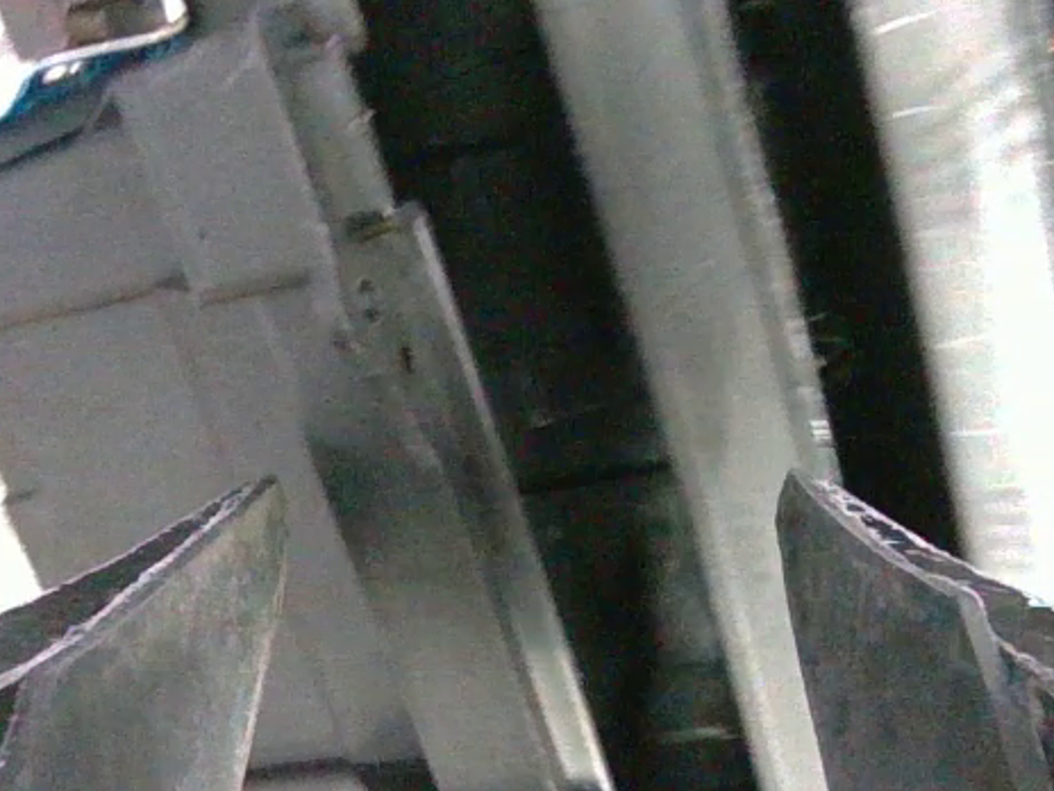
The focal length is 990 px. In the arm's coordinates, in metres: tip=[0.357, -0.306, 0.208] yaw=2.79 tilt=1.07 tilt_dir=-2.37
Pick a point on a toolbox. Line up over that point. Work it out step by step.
Toolbox: at (473, 580)
Where the gripper would land: (515, 500)
Gap right in the picture ≈ -0.007 m
Gap up in the picture ≈ -0.012 m
Picture right, in the arm's axes = (cos(yaw), sin(yaw)) = (cos(2.79), sin(2.79)) = (-0.939, 0.344)
Picture up, in the arm's axes = (-sin(yaw), cos(yaw)) = (-0.344, -0.939)
Move = gap right · picture right + gap up · picture up = -0.007 · (-0.939, 0.344) + (-0.012) · (-0.344, -0.939) = (0.011, 0.009) m
Target = tip + move = (0.357, -0.306) + (0.011, 0.009) = (0.368, -0.297) m
Distance to move = √(0.011² + 0.009²) = 0.014 m
Lined up to begin with (within 0.02 m)? 0.014 < 0.02, so yes
